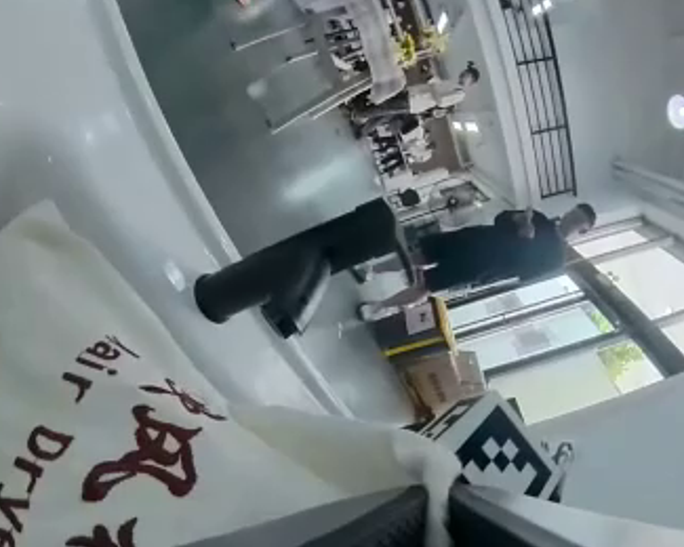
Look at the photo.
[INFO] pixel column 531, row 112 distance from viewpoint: 4.7 metres
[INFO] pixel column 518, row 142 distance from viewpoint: 4.8 metres
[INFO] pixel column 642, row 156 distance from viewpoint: 4.2 metres
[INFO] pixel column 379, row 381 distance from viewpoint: 2.0 metres
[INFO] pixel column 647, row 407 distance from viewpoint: 1.5 metres
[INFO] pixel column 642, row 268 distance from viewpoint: 3.2 metres
